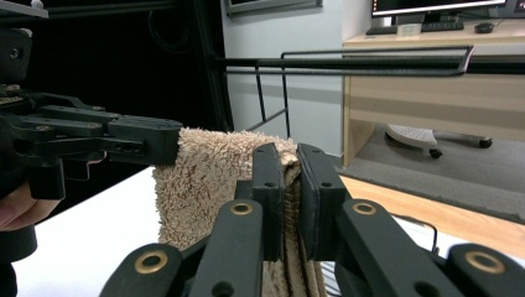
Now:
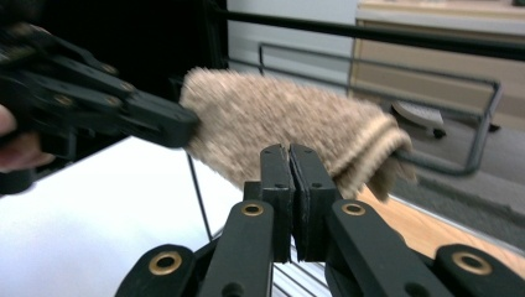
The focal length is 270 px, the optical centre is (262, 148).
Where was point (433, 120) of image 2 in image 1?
[428, 141]
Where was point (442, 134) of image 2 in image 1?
[439, 153]
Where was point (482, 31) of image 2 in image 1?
[454, 55]
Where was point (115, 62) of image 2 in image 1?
[124, 111]
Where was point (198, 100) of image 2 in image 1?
moved
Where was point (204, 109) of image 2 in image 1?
moved
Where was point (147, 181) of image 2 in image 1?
hidden
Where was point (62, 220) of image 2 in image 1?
[97, 239]
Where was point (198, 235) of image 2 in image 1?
hidden
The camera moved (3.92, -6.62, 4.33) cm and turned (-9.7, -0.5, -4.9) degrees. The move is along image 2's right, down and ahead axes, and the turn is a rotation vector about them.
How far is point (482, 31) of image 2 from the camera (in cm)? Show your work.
Match in image 1: (454, 55)
Lens distortion: small
Corrected for the turn = (454, 55) rotated by (9.7, 0.5, 4.9) degrees = (482, 18)
Disparity in y = 18 - 31 = -13 px
Pixels from centre = 18 - 148 = -130 px
Depth = (focal length × move down - pixels from centre × move ahead) / disparity = (270 × (-6.62) - (-130) × 4.33) / (-13) = (-1787.4 - (-562.9)) / (-13) = -1224.5 / (-13) = 94.2 cm
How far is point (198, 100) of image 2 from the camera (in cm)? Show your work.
Match in image 1: it moved, so can't triangulate
Depth by eye ≈ 16.7 cm
